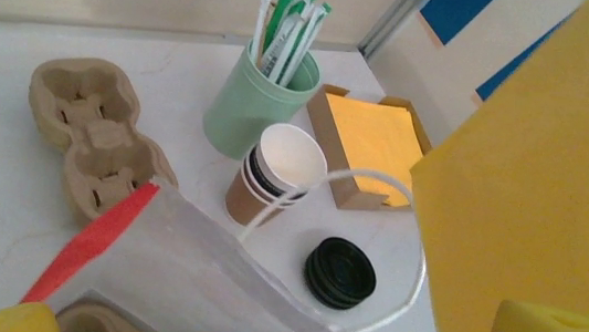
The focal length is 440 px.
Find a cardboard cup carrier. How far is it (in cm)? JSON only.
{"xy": [95, 134], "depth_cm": 45.7}
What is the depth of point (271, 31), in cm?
55.0
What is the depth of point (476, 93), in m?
0.820
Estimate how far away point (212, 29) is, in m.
0.775
